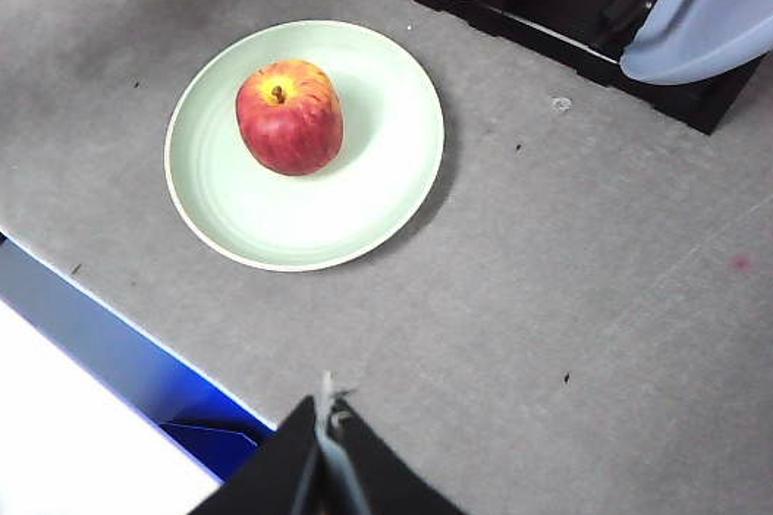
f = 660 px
Of the green plate at (367, 184) and the apple, the smaller one in real life is the apple.
Seen from the camera, the offset of the green plate at (367, 184) from the apple at (289, 116) is 5.2 cm to the right, 3.5 cm down and 4.8 cm forward.
